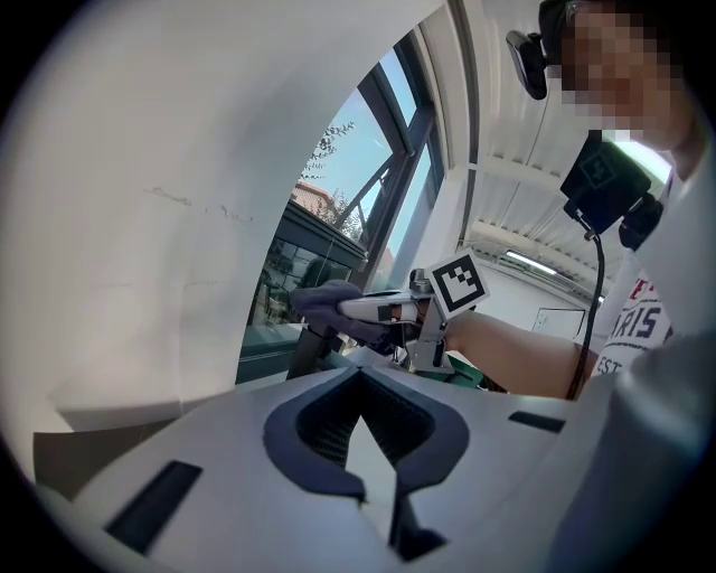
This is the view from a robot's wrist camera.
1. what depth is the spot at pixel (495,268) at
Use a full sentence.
The camera is separated from the spot at pixel (495,268) by 342.7cm.
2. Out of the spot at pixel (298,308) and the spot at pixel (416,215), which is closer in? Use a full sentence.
For the spot at pixel (298,308) versus the spot at pixel (416,215), closer to the camera is the spot at pixel (298,308).
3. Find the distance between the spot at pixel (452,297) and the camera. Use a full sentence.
Measured from the camera, the spot at pixel (452,297) is 17.7cm away.
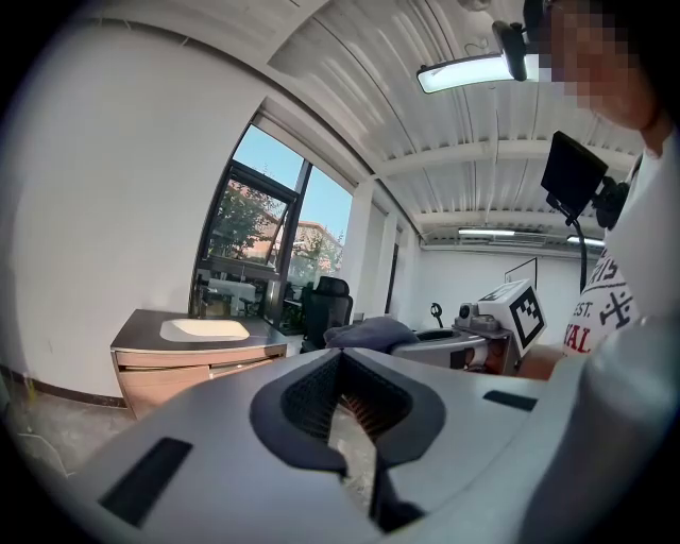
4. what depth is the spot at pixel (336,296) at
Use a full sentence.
The camera is separated from the spot at pixel (336,296) by 152.9cm.
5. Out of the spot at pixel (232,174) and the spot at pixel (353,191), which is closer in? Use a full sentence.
For the spot at pixel (232,174) versus the spot at pixel (353,191), closer to the camera is the spot at pixel (232,174).
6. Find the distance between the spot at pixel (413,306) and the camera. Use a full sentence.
Measured from the camera, the spot at pixel (413,306) is 388.8cm away.
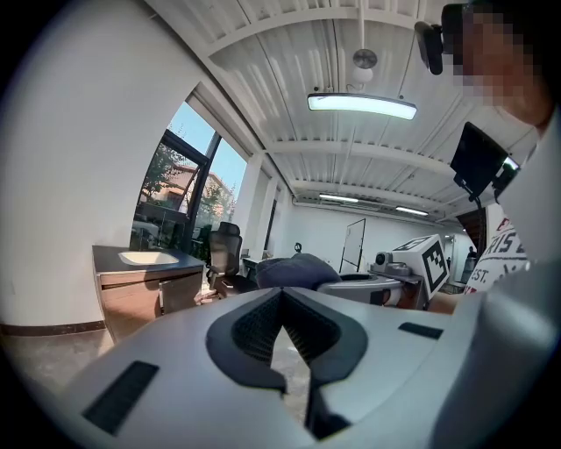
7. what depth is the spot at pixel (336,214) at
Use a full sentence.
The camera is separated from the spot at pixel (336,214) by 426.6cm.
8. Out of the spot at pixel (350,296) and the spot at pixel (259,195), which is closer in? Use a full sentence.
For the spot at pixel (350,296) versus the spot at pixel (259,195), closer to the camera is the spot at pixel (350,296).
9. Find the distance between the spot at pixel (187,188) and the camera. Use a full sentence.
Measured from the camera, the spot at pixel (187,188) is 155.3cm away.
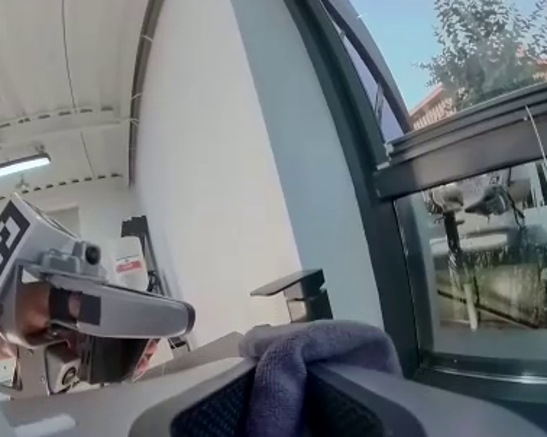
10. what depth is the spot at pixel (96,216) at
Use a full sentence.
The camera is separated from the spot at pixel (96,216) by 340.4cm.
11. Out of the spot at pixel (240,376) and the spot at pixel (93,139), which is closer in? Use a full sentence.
For the spot at pixel (240,376) versus the spot at pixel (93,139), closer to the camera is the spot at pixel (240,376).
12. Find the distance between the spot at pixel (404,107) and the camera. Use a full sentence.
Measured from the camera, the spot at pixel (404,107) is 49.3cm away.
